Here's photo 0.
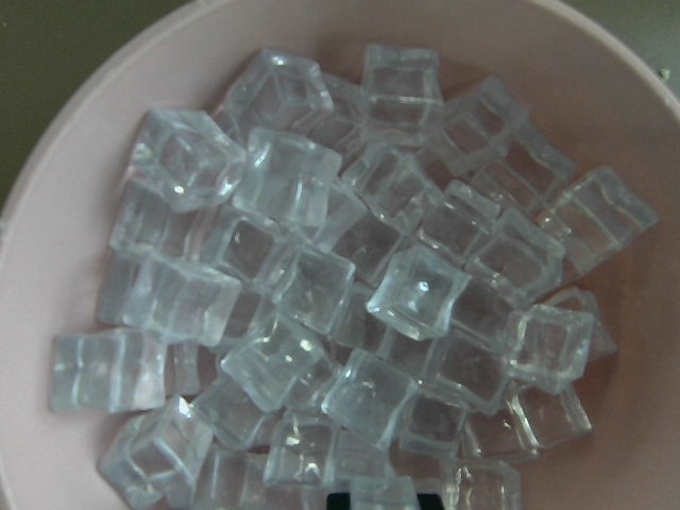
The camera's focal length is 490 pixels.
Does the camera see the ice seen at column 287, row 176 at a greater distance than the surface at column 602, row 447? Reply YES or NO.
NO

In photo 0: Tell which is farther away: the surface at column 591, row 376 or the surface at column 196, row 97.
surface at column 591, row 376

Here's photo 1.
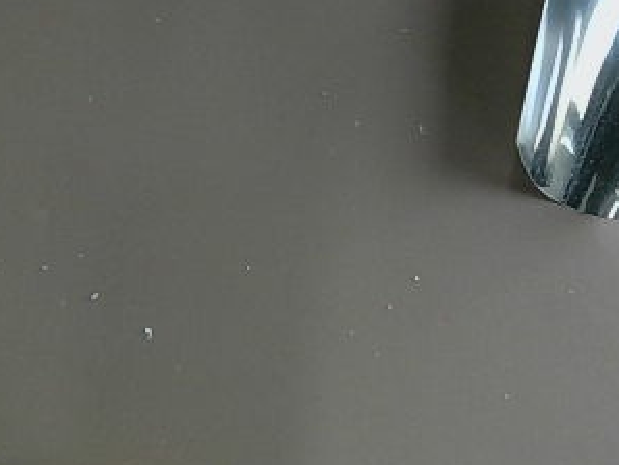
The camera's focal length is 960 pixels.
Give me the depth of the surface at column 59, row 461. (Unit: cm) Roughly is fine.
42

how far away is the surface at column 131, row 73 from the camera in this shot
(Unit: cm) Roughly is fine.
42

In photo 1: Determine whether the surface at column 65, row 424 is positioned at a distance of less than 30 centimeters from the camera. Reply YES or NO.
NO

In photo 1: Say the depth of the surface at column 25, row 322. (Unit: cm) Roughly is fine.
42

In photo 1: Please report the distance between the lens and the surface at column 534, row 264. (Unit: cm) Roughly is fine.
40

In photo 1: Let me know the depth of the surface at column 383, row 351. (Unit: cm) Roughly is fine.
41

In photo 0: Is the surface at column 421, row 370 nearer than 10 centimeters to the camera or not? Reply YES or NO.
NO

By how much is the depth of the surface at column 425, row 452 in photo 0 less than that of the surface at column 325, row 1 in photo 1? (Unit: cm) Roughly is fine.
24

